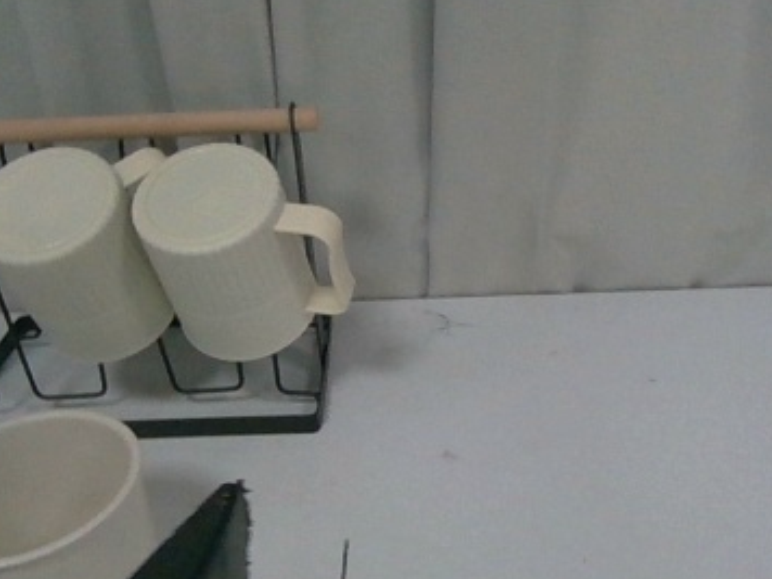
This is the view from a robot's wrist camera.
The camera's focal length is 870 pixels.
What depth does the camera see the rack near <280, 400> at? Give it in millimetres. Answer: 527 mm
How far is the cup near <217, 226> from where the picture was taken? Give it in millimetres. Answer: 412 mm
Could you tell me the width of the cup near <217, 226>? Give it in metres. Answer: 0.09 m
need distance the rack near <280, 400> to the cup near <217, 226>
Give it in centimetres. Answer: 15 cm
